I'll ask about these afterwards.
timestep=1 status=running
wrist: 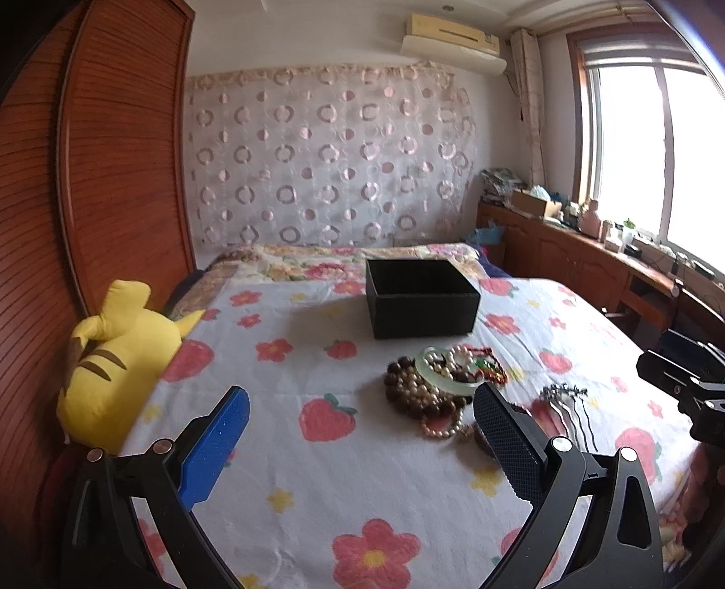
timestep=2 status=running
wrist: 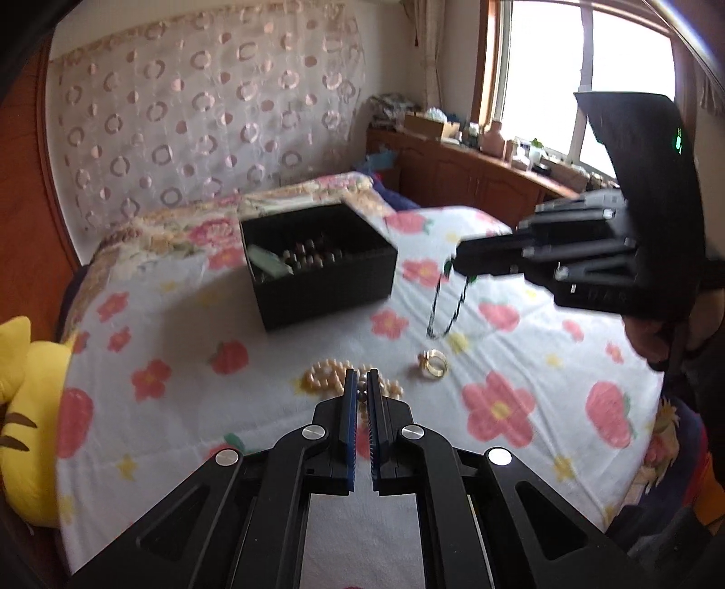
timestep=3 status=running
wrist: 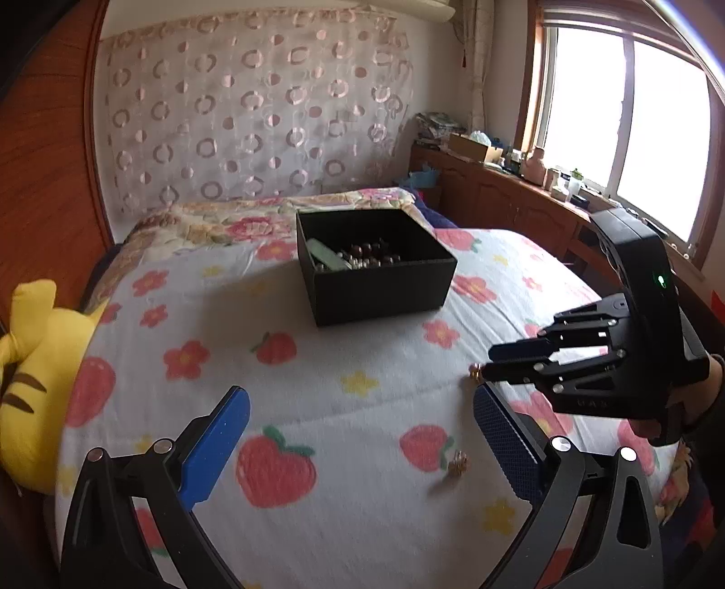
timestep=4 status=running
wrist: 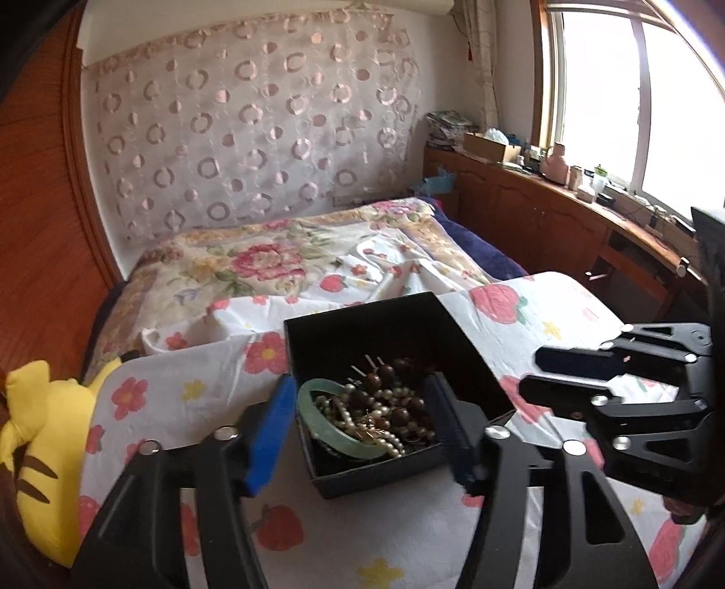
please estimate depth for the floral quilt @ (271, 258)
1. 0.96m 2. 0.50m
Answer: 1
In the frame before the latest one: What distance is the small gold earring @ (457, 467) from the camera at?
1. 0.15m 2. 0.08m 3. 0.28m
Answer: 1
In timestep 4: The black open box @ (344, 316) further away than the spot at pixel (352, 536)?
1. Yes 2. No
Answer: 1
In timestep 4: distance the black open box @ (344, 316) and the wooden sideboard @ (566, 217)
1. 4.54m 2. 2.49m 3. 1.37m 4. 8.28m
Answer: 3
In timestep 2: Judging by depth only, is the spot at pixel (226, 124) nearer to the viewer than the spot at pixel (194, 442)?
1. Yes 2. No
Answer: 2
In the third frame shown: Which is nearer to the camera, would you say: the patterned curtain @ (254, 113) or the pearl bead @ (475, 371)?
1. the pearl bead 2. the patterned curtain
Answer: 1
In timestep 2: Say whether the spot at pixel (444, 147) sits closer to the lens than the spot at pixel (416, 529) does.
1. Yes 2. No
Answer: 2
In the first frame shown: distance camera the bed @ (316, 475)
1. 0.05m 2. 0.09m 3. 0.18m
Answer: 3
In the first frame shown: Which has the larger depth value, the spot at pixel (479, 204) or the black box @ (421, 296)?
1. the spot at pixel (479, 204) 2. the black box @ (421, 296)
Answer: 1
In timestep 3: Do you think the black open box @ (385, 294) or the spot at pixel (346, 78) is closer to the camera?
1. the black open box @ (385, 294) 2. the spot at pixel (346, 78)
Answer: 1
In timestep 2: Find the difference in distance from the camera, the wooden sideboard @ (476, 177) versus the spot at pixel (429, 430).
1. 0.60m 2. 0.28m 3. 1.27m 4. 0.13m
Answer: 3
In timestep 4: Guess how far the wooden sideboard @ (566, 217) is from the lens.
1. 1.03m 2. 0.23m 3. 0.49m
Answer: 1
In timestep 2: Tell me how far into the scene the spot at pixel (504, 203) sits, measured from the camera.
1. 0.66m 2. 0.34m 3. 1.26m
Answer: 3
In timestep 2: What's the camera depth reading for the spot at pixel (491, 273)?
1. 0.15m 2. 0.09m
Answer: 1
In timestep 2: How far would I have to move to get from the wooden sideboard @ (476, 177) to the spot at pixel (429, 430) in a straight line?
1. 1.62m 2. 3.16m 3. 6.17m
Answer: 1
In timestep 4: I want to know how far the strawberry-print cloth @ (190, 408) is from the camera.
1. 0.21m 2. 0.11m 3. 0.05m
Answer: 1
